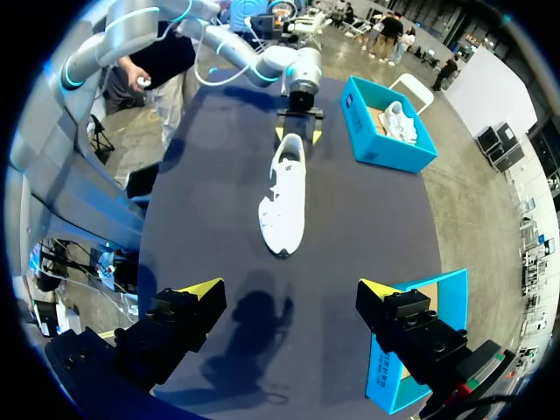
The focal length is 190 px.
When the point at (309, 159) and the point at (147, 283) are compared by camera distance, the farther is the point at (309, 159).
Comparing how far the point at (325, 74) and the point at (151, 270) are from the camera, the nearer is the point at (151, 270).
Looking through the camera, the point at (311, 345) is about 37.2 centimetres away.
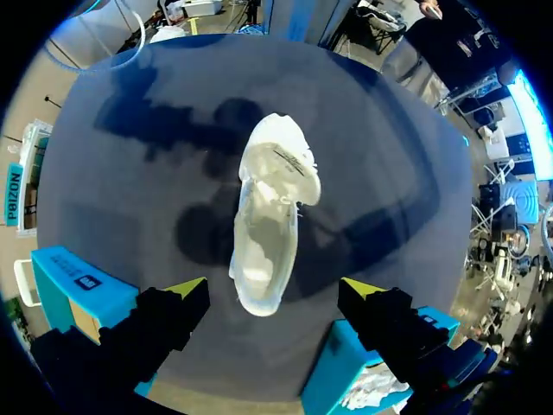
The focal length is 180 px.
When the point at (271, 288) and the point at (320, 296) are compared by camera distance, the farther is the point at (320, 296).
Comparing how far the point at (330, 103) and the point at (276, 300) are from the camera, the nearer is the point at (276, 300).
Looking through the camera, the point at (388, 274) is about 33.2 centimetres away.
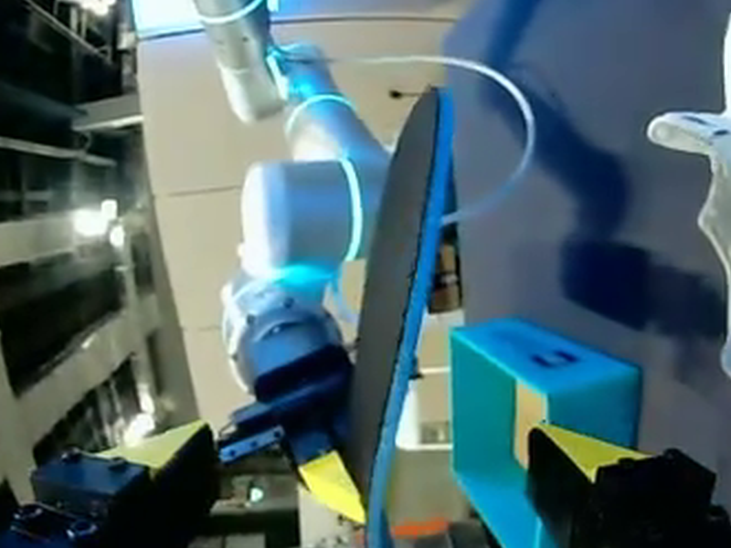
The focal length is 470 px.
When the point at (648, 82) and the point at (453, 438) are compared by camera distance, the farther is the point at (453, 438).
Comparing how far the point at (27, 140) and the point at (1, 67) are from the camera, the nearer is the point at (1, 67).
Looking through the camera, the point at (601, 91) is about 50.9 centimetres away.
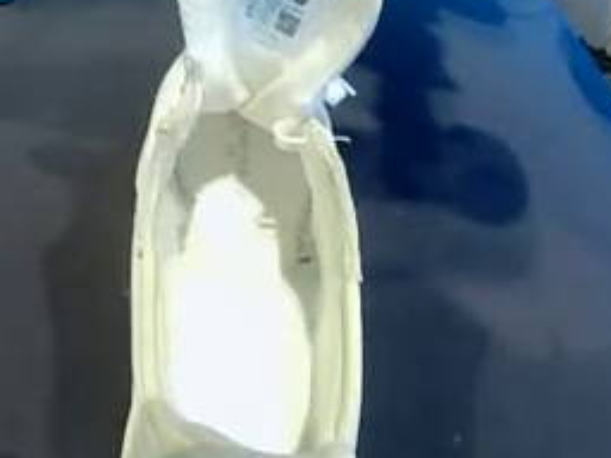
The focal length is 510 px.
When the point at (495, 130) and the point at (122, 256) are compared by camera distance, the farther is the point at (495, 130).
Comparing how far the point at (91, 32) and the point at (459, 270) are from the camera, the nearer is the point at (459, 270).
Looking through the camera, the point at (571, 175) is about 38.2 centimetres away.
